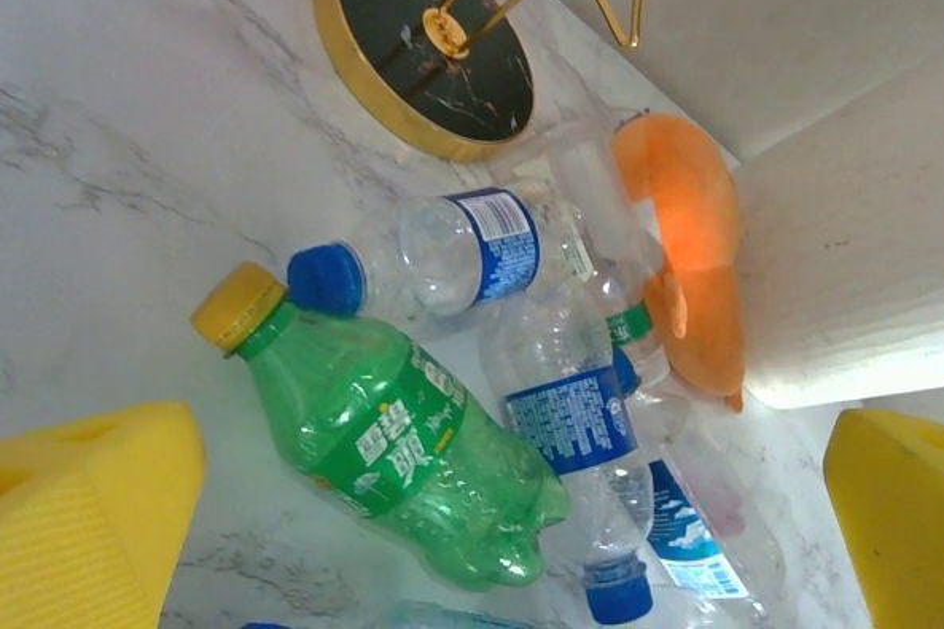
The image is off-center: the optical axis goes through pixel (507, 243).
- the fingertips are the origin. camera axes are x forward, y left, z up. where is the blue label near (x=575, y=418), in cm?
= 18.9, -3.0, -5.0
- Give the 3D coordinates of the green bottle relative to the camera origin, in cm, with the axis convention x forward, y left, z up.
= 20.9, 4.6, -5.8
